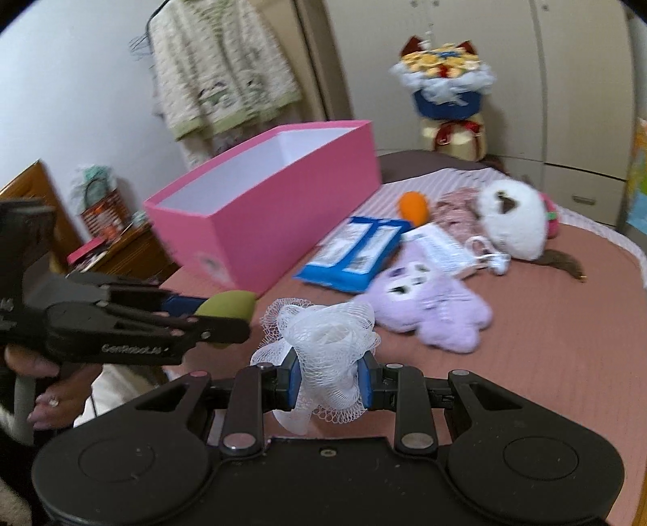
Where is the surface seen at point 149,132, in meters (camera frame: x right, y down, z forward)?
(-0.928, -0.802, 1.216)

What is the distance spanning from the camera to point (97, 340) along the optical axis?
119 millimetres

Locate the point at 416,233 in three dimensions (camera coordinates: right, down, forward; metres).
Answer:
(0.094, -0.057, 0.307)

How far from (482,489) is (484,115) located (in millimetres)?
1050

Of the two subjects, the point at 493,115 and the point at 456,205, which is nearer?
the point at 456,205

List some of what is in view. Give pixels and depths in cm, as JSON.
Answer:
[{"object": "cardigan", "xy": [222, 68], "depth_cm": 83.5}]

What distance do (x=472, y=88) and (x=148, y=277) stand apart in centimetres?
134.5

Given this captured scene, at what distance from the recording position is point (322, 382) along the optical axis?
131 mm

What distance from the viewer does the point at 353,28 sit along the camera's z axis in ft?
2.437

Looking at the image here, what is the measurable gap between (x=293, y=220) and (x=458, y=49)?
69.4cm

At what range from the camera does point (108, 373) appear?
2.128 feet

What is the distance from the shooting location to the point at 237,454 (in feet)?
0.174

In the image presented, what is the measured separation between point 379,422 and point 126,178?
1608 millimetres

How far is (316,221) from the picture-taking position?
0.355 meters

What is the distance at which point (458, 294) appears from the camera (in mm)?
217

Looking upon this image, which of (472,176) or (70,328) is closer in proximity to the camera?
(70,328)

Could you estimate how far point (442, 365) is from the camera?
0.211 m

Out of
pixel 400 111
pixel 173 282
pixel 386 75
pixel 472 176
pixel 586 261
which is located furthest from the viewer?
pixel 400 111
